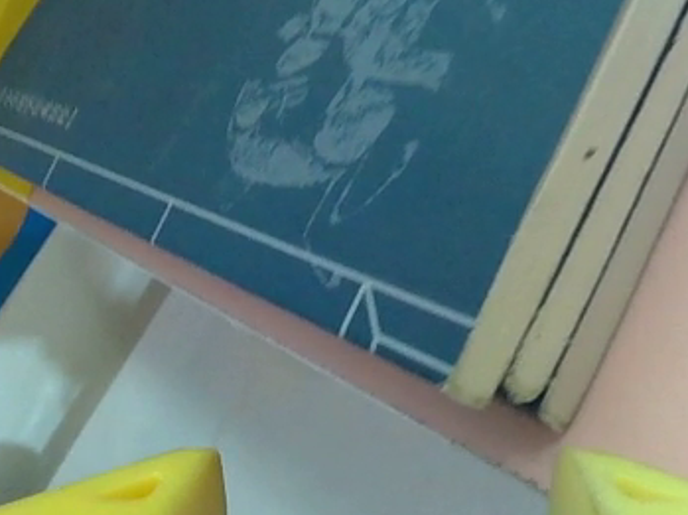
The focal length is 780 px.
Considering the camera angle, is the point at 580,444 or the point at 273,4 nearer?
the point at 580,444

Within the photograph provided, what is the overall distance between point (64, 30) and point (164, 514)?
15.4cm

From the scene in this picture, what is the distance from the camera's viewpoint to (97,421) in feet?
2.863

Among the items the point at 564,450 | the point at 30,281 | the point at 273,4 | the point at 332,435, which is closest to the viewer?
the point at 564,450

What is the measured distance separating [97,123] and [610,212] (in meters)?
0.109

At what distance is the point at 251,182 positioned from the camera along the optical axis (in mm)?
117

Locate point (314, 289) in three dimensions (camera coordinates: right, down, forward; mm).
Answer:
(-4, 4, 100)

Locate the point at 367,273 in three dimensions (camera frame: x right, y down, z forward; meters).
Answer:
(0.003, 0.002, 0.095)

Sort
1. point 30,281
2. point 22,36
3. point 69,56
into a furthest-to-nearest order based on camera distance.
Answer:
point 30,281
point 22,36
point 69,56

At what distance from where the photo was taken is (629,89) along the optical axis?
90 mm

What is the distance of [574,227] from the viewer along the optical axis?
0.089 meters

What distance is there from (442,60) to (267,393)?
647 mm

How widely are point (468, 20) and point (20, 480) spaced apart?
0.955 meters

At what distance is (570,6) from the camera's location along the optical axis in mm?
91

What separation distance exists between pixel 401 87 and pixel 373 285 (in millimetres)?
28

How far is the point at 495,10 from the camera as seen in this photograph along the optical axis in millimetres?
98

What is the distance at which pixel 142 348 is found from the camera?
882mm

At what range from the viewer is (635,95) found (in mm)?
91

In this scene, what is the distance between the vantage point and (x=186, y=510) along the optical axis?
0.264ft

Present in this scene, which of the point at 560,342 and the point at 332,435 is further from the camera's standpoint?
the point at 332,435

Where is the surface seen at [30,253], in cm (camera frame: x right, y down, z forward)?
(-33.8, -0.5, 85.2)

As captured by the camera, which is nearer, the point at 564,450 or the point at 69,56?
the point at 564,450

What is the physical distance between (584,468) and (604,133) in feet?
0.124
